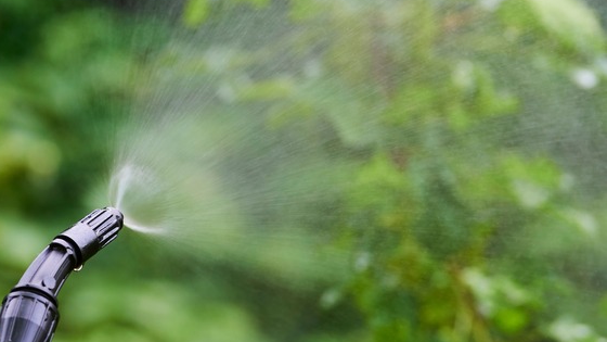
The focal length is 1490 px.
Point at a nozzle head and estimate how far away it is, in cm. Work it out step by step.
Location: (93, 231)
Opposite edges: (75, 245), (121, 213)
Apparent span = √((121 - 75)² + (245 - 213)²) = 56 px
True span ≈ 2.5 cm
Depth = focal length × true span / apparent span = 1490 × 2.5 / 56 = 66.5 cm
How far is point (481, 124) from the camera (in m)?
0.820
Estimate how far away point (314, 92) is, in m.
0.851
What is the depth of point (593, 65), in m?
0.797
